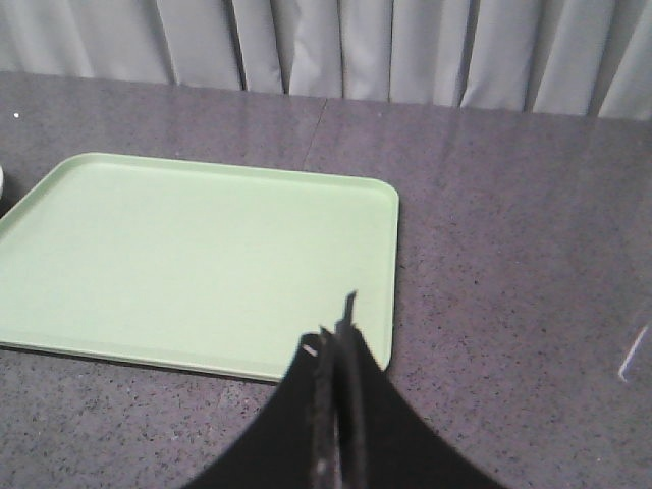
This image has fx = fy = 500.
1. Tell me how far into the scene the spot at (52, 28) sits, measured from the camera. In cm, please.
75.9 cm
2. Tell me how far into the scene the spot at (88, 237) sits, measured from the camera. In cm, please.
47.6 cm
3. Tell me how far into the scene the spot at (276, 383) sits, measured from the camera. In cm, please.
36.3 cm
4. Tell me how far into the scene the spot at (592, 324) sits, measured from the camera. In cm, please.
41.3 cm
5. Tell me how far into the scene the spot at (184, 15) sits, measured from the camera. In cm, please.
70.8 cm
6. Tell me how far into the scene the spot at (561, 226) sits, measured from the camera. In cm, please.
51.4 cm
